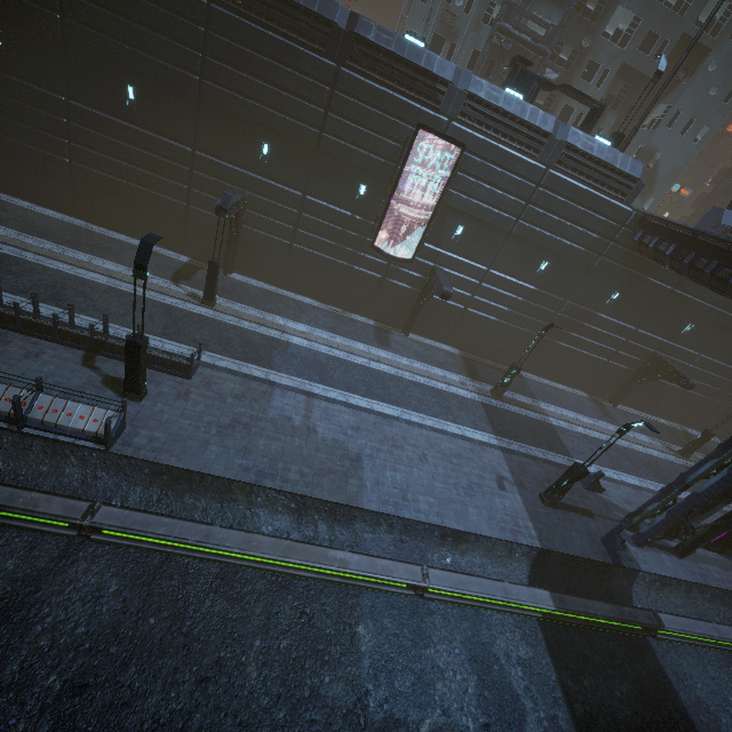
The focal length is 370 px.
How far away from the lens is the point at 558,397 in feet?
85.9

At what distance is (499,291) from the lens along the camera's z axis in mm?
23797

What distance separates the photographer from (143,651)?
8625 millimetres

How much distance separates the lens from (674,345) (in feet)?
86.4

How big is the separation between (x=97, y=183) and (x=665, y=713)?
3345 cm

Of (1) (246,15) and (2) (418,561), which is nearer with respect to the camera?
(2) (418,561)

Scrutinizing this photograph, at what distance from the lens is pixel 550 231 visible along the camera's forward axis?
71.4 ft

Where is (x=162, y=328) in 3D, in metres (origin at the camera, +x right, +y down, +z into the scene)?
(-9.02, -1.65, 16.27)

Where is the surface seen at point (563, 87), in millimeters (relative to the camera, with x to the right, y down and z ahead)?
(11042, -15587, 20484)

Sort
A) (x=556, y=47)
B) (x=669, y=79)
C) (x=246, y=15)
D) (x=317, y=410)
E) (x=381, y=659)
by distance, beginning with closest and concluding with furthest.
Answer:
(x=381, y=659) < (x=317, y=410) < (x=246, y=15) < (x=669, y=79) < (x=556, y=47)

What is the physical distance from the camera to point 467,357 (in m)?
25.8

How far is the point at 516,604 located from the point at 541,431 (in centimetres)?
1117

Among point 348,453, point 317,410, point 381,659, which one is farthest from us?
point 317,410

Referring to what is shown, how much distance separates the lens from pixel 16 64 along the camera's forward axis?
680 inches

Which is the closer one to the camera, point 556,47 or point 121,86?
point 121,86

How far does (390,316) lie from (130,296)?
14900mm

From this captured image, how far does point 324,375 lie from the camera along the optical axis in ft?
58.9

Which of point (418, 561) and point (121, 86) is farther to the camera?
point (121, 86)

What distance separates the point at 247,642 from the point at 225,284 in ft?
58.0

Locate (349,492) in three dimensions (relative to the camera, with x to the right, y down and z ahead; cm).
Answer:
(-59, 449, 1302)

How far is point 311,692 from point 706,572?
1866cm

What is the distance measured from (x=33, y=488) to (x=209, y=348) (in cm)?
800

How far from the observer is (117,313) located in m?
15.9
